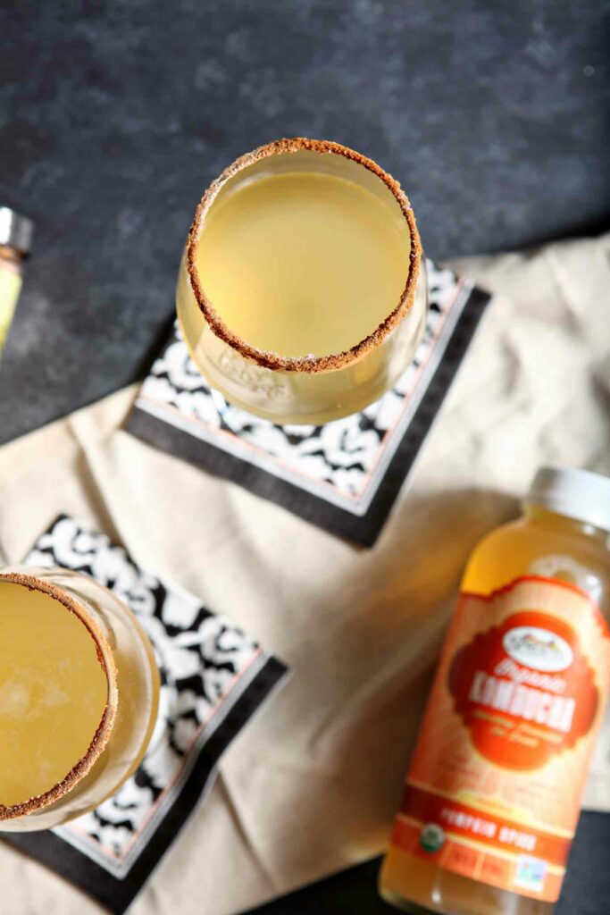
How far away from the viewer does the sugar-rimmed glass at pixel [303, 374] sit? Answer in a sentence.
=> The distance from the camera to the sugar-rimmed glass at pixel [303, 374] comes out to 16.2 inches.
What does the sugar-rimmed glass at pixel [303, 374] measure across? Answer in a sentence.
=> To grasp the sugar-rimmed glass at pixel [303, 374], the gripper must open about 3.5 inches.
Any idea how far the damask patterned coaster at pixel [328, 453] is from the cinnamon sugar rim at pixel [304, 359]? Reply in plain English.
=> Straight-line distance, the damask patterned coaster at pixel [328, 453] to the cinnamon sugar rim at pixel [304, 359]: 5.7 inches.
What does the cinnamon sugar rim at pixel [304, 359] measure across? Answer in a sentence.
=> The cinnamon sugar rim at pixel [304, 359] has a width of 2.8 inches.
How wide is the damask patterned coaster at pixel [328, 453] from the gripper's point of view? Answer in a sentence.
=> The physical width of the damask patterned coaster at pixel [328, 453] comes out to 5.1 inches.
